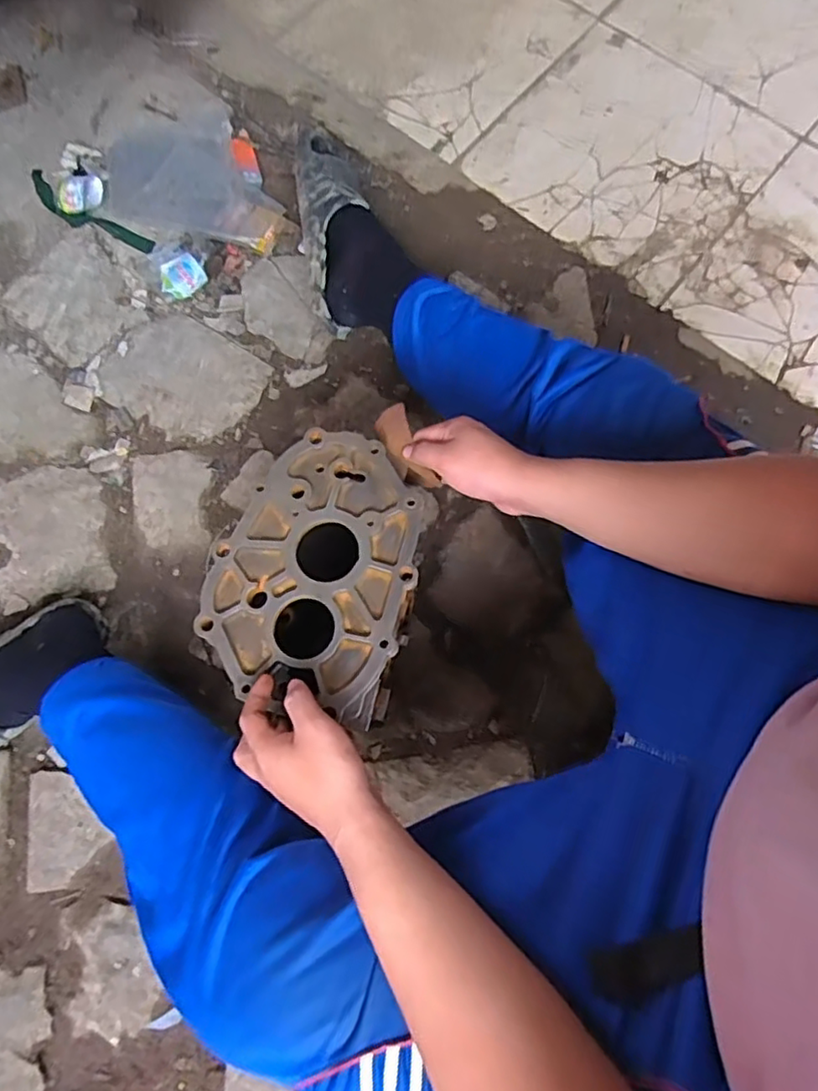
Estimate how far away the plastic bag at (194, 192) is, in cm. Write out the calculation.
Opposite edges: (105, 209), (283, 209)
Physical size ≈ 28.5 cm
Apparent size = 283 - 105 = 178 px
Focal length ≈ 640 px
Distance = focal length * physical size / apparent size = 640 * 28.5 / 178 = 102.5 cm
